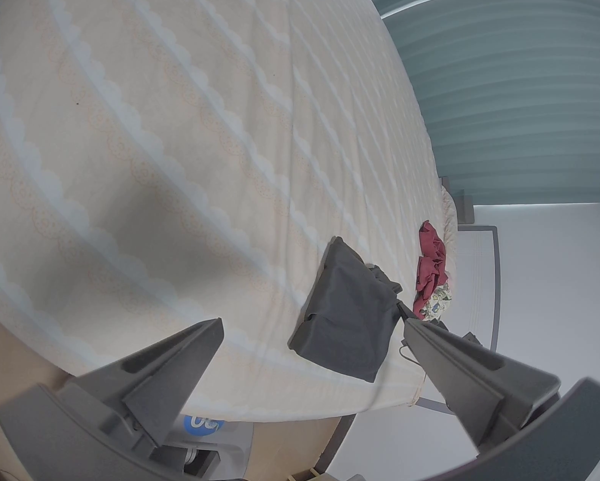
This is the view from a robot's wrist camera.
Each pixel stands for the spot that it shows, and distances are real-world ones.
point-to-point distance point 155,120–point 245,301: 18.1 centimeters.
point-to-point distance point 234,126–point 134,248: 14.2 centimeters.
point-to-point distance point 424,234–point 278,379: 71.9 centimeters.
point 156,72 depth value: 11.3 centimeters.
point 134,248 depth (from camera): 12.2 centimeters.
far object point 234,126 vs point 155,120: Point 234,126.
